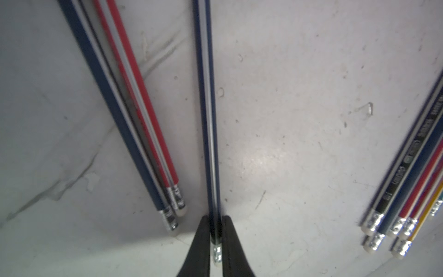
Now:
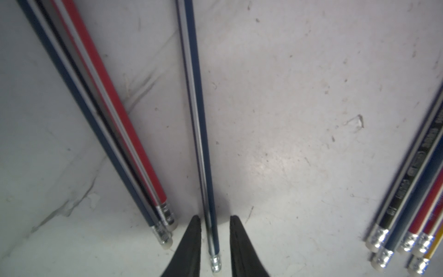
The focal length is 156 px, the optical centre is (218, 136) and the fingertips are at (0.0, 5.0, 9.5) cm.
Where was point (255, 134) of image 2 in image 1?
[275, 114]
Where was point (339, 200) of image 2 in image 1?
[344, 186]
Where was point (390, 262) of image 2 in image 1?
[380, 245]
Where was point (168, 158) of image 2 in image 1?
[184, 134]
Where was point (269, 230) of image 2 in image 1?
[277, 216]
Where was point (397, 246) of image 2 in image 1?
[388, 229]
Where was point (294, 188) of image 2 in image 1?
[305, 173]
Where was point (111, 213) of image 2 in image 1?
[112, 196]
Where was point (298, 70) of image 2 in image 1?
[322, 51]
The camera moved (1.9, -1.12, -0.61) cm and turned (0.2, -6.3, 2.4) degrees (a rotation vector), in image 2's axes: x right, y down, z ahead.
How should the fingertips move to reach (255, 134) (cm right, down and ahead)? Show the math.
In image 1: (275, 114)
Lens distortion: small
Corrected for the turn = (275, 114) rotated by (-0.2, 6.3, -2.4) degrees = (294, 111)
Parallax in x = 294 − 255 = 39 px
Pixels from centre = 294 − 218 = 76 px
Depth = (focal length × move right − pixels from centre × move ahead) / parallax = (156 × 1.9 − 76 × (-0.61)) / 39 = (296.4 − (-46.36)) / 39 = 342.76 / 39 = 8.8 cm
Right of the camera = (x − centre x) × depth / focal length = (255 − 218) × 8.8 / 156 = 2.1 cm
Down from the camera = (y − centre y) × depth / focal length = (134 − 136) × 8.8 / 156 = -0.1 cm
Offset = (right, down, depth) − fingertips = (2.1, -0.1, 8.8) − (0.0, 5.0, 9.5) = (2.1, -5.1, -0.7) cm
Between the fingers? no
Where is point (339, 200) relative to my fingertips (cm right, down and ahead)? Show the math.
In image 1: (344, 186)
Lens distortion: small
Corrected for the turn = (344, 186) rotated by (-0.2, 6.3, -2.4) degrees = (378, 186)
Parallax in x = 378 − 339 = 39 px
Pixels from centre = 378 − 218 = 160 px
Depth = (focal length × move right − pixels from centre × move ahead) / parallax = (156 × 1.9 − 160 × (-0.61)) / 39 = (296.4 − (-97.6)) / 39 = 394 / 39 = 10.1 cm
Right of the camera ≈ 7.9 cm
Down from the camera ≈ 3.9 cm
Offset = (right, down, depth) − fingertips = (7.9, 3.9, 10.1) − (0.0, 5.0, 9.5) = (7.9, -1.1, 0.6) cm
Between the fingers? no
